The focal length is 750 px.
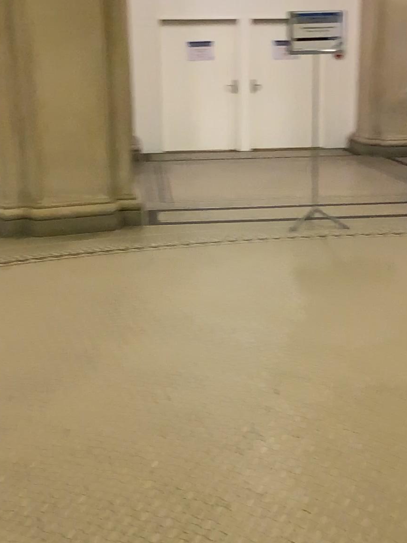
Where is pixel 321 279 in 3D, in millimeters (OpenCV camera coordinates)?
(734, 50, 4629)

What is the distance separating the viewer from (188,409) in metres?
3.01

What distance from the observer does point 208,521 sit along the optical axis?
2297mm

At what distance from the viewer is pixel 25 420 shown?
295 centimetres

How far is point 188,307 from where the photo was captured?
4.22m

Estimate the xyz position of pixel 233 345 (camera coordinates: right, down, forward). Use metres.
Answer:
(0.15, 0.36, 3.66)

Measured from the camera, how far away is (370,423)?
2867 millimetres

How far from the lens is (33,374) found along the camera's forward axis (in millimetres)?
3377

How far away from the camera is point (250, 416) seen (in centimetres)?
295

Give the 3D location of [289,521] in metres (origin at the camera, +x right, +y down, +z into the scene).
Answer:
(0.26, 0.76, 2.29)

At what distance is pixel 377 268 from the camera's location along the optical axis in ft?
15.8

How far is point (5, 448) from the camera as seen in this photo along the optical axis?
2741 mm
